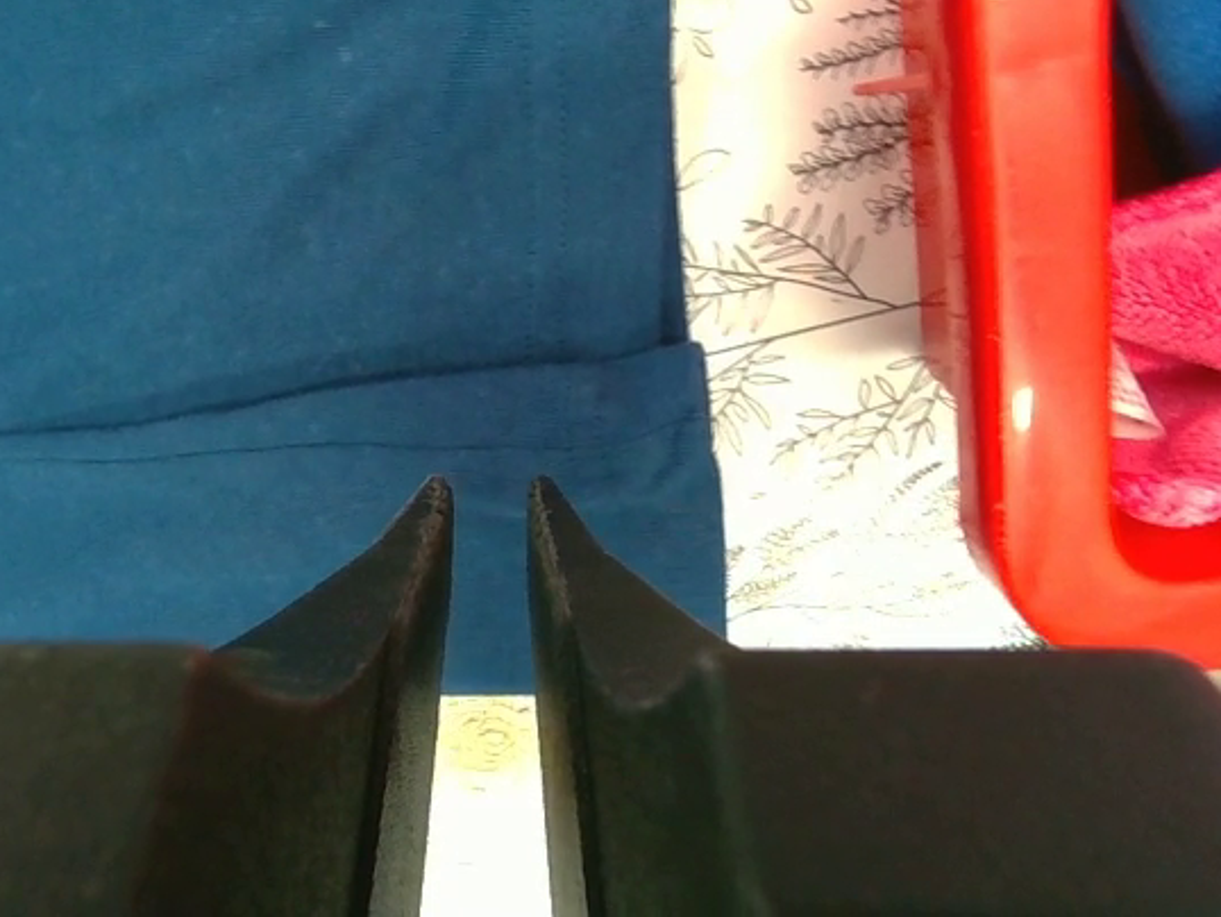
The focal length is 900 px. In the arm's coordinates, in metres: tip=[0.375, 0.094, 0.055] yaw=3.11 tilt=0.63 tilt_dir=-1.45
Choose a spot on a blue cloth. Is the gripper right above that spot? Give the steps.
Blue cloth: pixel (219, 166)
Going straight down, the gripper lands at: (510, 425)
Gap right in the picture ≈ -0.059 m
Gap up in the picture ≈ 0.053 m
Picture right, in the arm's axes = (cos(yaw), sin(yaw)) = (cos(3.11), sin(3.11)) = (-1.000, 0.032)
Picture up, in the arm's axes = (-sin(yaw), cos(yaw)) = (-0.032, -1.000)
Move = gap right × picture right + gap up × picture up = -0.059 × (-1.000, 0.032) + 0.053 × (-0.032, -1.000) = (0.057, -0.055) m
Goal = tip + move = (0.375, 0.094) + (0.057, -0.055) = (0.432, 0.039) m
Length of the move = √(0.057² + (-0.055)²) = 0.079 m
Lined up (within 0.02 m)? 0.079 ≥ 0.02, so no
